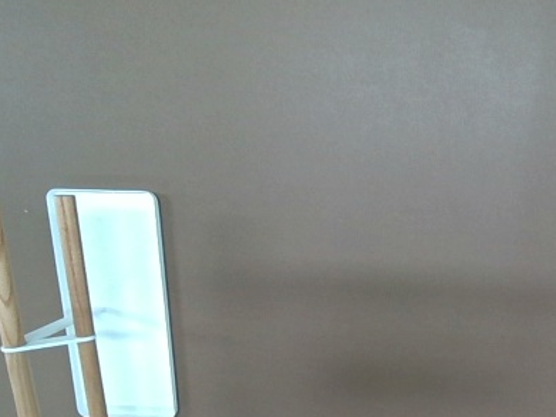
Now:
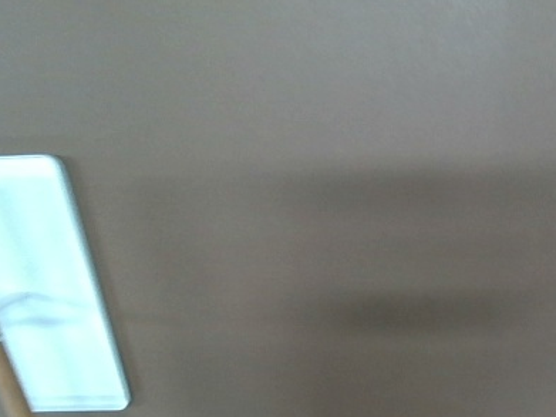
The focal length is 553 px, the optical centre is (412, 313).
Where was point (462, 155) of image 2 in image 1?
[491, 216]
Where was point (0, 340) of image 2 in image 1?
[94, 339]
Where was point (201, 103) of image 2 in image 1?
[282, 159]
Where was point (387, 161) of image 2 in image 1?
[429, 216]
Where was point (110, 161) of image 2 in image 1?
[198, 200]
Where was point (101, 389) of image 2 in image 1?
[151, 400]
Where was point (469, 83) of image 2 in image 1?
[500, 159]
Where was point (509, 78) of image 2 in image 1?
[532, 158]
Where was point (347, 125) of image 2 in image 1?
[399, 185]
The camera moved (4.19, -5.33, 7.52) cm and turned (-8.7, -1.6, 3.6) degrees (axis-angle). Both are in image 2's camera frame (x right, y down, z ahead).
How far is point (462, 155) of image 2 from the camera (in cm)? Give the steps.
Same point in image 1: (491, 216)
Lens distortion: small
With the camera's turn undone = (491, 216) rotated by (8.7, 1.6, -3.6) degrees = (501, 120)
Shift in x = 501 - 462 = 39 px
Pixels from centre = 501 - 412 = 89 px
Depth = (focal length · move right - pixels from centre · move ahead) / shift = (553 · 4.19 - 89 · 7.52) / 39 = (2317.07 - 669.28) / 39 = 1647.79 / 39 = 42.3 cm
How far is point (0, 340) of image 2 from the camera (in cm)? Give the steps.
Same point in image 1: (94, 339)
Lens distortion: small
With the camera's turn undone = (94, 339) rotated by (8.7, 1.6, -3.6) degrees = (113, 274)
Shift in x = 113 - 0 = 113 px
Pixels from centre = 113 - 412 = -299 px
Depth = (focal length · move right - pixels from centre · move ahead) / shift = (553 · 4.19 - (-299) · 7.52) / 113 = (2317.07 - (-2248.48)) / 113 = 4565.55 / 113 = 40.4 cm
